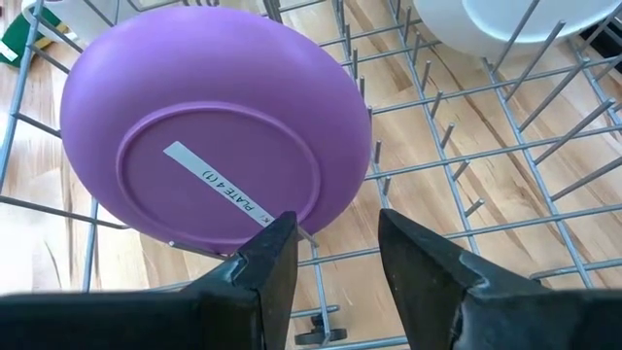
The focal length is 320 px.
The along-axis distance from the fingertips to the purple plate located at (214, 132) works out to 6.4cm.
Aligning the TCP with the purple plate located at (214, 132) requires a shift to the left.
